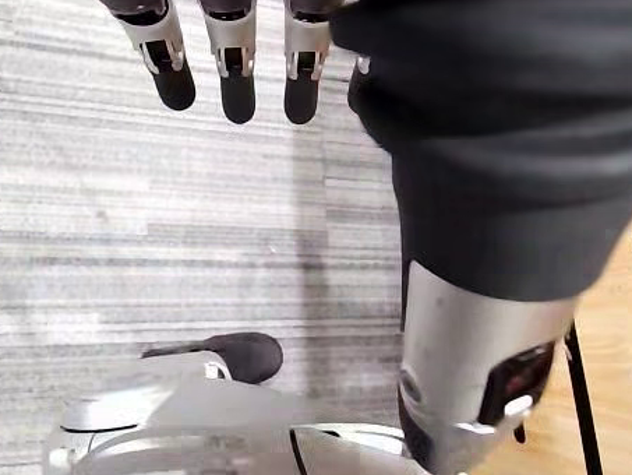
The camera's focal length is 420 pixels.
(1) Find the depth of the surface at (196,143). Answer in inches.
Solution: 24
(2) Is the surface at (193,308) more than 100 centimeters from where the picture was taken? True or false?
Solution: false
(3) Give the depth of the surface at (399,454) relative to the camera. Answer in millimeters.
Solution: 175
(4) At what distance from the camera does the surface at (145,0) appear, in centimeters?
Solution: 11
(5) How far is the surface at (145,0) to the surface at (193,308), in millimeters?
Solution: 504
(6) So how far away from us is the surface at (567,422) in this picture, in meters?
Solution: 0.48
